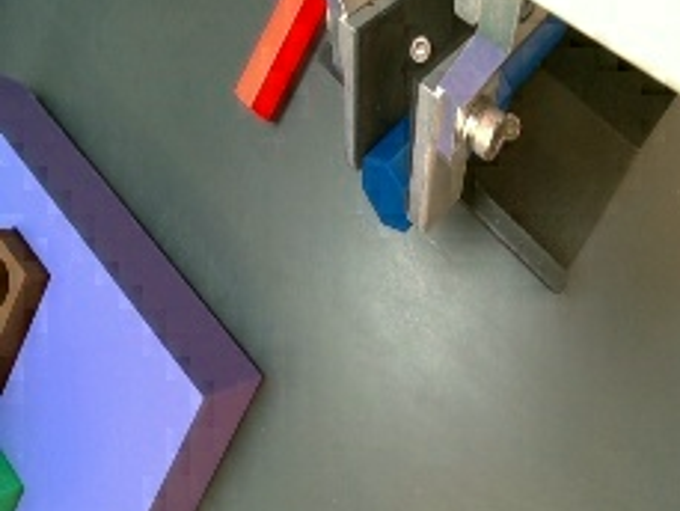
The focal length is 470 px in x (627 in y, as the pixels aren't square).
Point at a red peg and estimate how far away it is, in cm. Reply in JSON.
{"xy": [298, 16], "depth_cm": 23.2}
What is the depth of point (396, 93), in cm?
15.4
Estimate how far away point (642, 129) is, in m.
0.19
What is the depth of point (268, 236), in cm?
25.6
